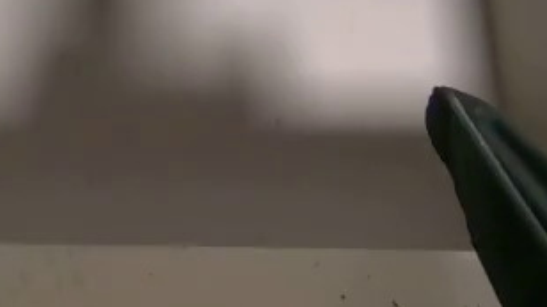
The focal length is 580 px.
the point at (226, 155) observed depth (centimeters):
29.0
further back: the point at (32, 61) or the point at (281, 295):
point at (32, 61)
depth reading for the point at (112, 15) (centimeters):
29.4
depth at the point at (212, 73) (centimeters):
29.6
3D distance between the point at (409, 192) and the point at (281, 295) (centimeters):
17.3
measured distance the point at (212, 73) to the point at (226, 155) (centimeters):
4.3
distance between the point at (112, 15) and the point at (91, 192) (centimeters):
9.5
